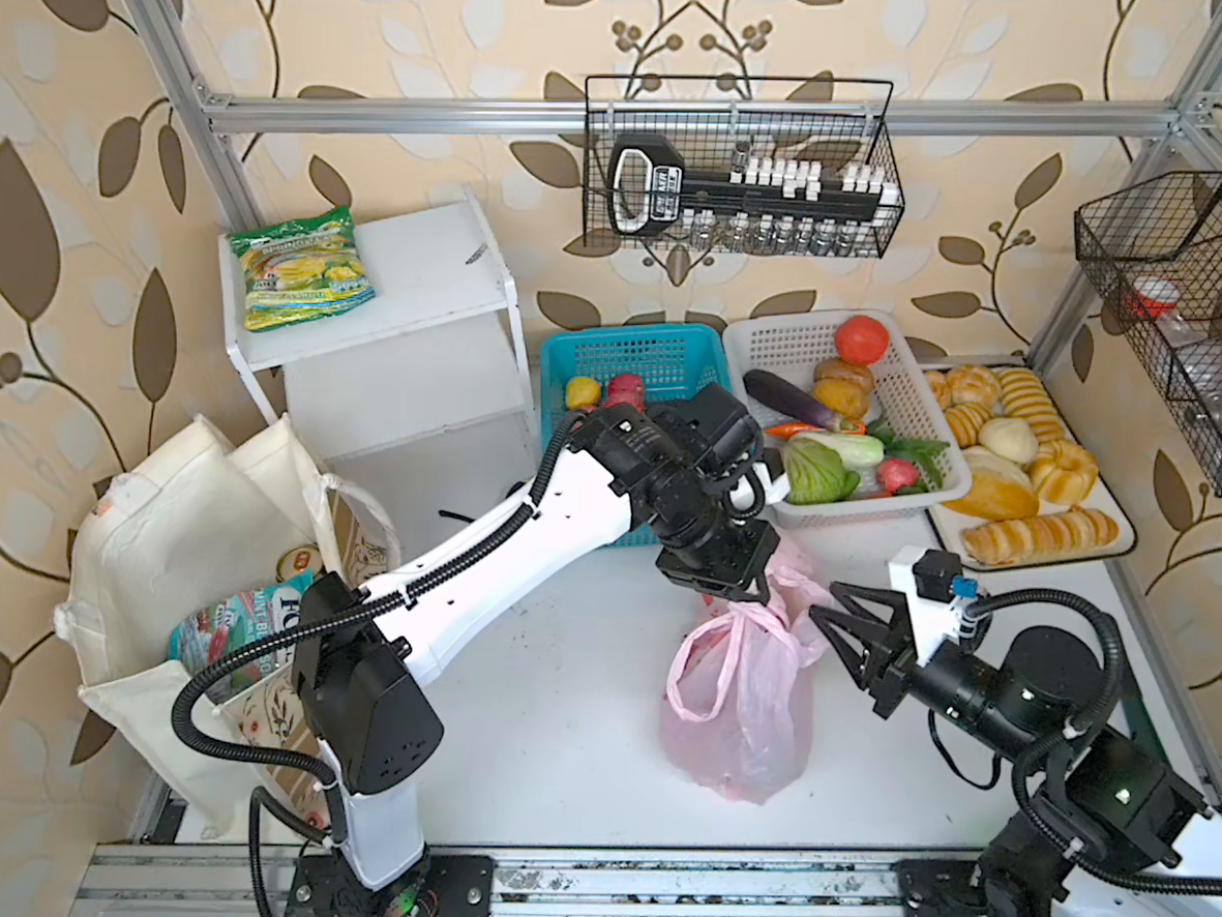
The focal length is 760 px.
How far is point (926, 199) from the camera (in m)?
1.03
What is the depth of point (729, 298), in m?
1.17
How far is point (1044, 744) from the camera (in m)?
0.52
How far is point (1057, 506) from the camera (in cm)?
104.0
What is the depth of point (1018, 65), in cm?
90.0
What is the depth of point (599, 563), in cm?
54.0
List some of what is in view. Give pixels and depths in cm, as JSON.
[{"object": "red tomato", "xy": [861, 339], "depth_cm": 111.2}, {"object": "purple eggplant", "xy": [806, 408], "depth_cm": 110.9}, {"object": "black wire basket with bottles", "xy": [674, 167], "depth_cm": 82.7}, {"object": "bread tray", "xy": [1037, 495], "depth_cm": 103.2}, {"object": "green snack bag", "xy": [301, 270], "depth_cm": 80.7}, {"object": "white two-tier shelf", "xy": [358, 331], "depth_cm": 80.4}]
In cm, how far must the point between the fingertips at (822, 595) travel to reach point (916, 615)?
10.9
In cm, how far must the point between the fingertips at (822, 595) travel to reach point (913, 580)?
11.7
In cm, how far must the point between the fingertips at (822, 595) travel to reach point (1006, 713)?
17.9
